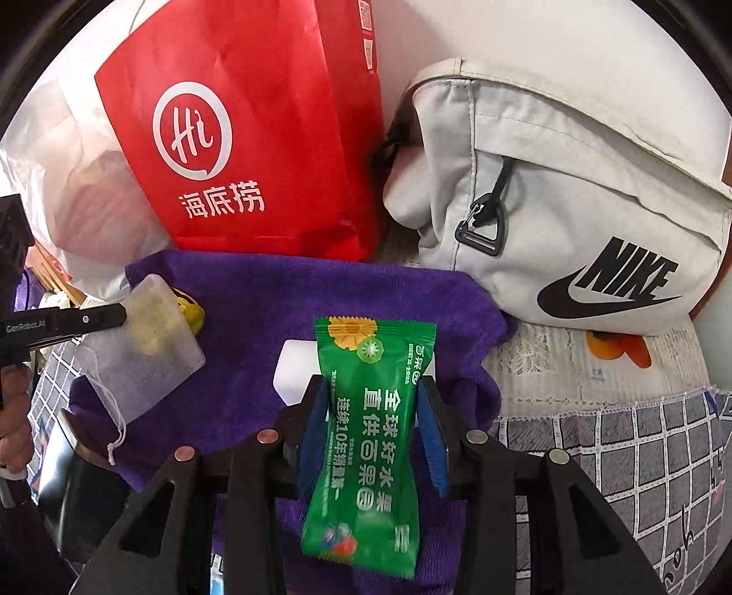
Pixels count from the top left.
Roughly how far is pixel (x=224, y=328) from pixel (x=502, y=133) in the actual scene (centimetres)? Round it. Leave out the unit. 25
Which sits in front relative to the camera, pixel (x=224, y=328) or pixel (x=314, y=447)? pixel (x=314, y=447)
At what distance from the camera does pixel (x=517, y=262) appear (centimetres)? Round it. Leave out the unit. 16
